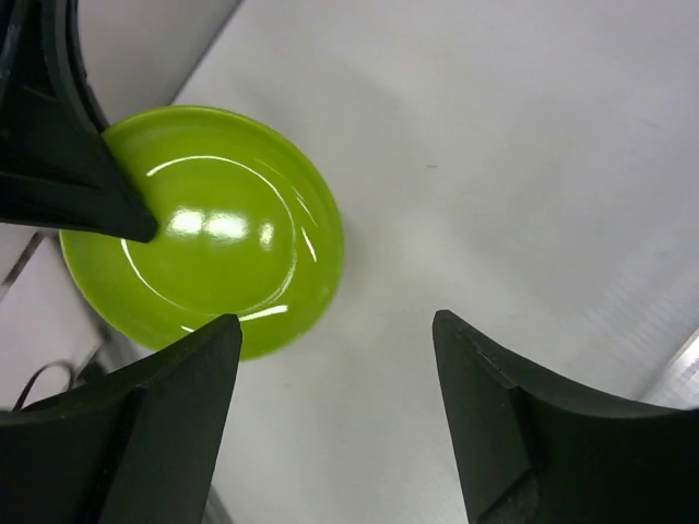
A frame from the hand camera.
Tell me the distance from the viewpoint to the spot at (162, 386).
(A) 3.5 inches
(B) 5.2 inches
(A) 3.5 inches

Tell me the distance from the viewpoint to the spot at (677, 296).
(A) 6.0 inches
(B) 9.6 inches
(B) 9.6 inches

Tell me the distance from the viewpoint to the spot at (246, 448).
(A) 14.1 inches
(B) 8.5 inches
(A) 14.1 inches

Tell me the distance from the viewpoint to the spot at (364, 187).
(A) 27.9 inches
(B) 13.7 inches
(B) 13.7 inches

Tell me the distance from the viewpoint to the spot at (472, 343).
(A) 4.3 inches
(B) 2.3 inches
(A) 4.3 inches

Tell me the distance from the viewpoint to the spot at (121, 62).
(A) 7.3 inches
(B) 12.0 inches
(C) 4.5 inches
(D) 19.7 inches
(D) 19.7 inches

